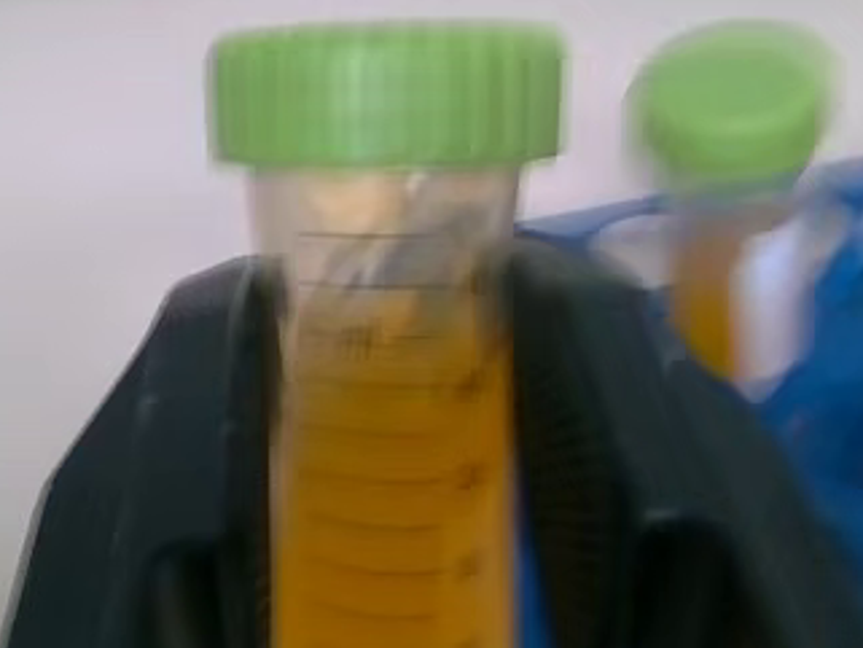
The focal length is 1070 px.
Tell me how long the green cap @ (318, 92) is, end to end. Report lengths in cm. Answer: 3.2 cm
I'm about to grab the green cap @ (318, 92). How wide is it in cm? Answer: 1.2 cm
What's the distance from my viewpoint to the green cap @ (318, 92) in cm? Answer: 9.1 cm
